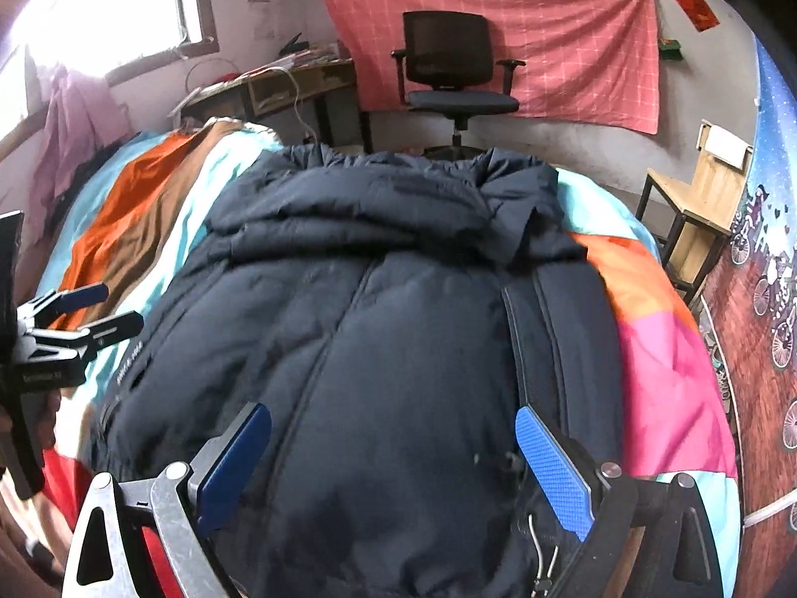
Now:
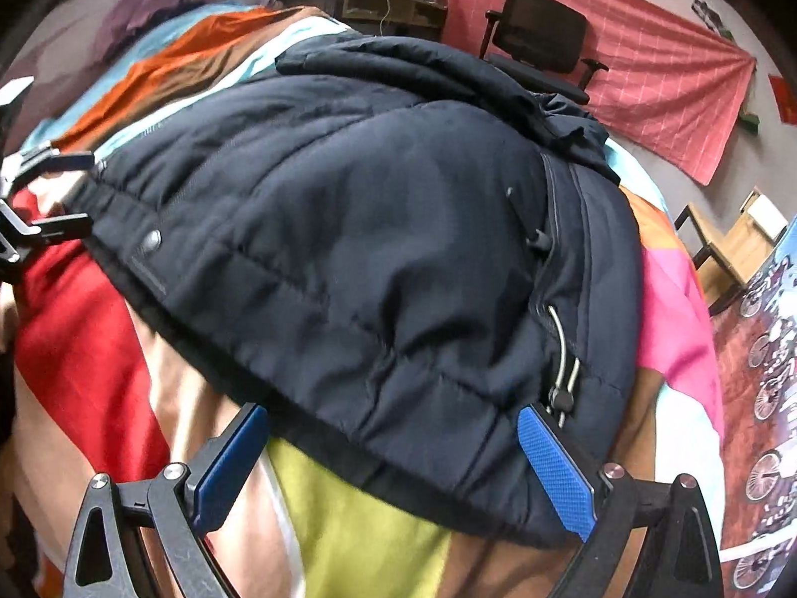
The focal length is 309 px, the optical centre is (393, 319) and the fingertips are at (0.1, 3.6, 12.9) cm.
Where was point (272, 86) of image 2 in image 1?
[215, 316]
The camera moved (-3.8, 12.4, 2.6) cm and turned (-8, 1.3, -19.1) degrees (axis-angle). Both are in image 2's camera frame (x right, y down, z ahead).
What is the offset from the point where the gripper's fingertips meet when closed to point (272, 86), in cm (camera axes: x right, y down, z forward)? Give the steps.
Match in image 1: (215, 316)
Lens distortion: too large to triangulate
Depth ≈ 19.5 cm
Right of the camera ≈ -10.5 cm
Down from the camera ≈ -20.2 cm
From the fingertips = (right, down, depth) - fingertips = (-10.5, -20.2, 19.5) - (0.1, 3.6, 12.9) = (-10.6, -23.8, 6.6) cm
If I closed now, would that point be between the fingertips? no
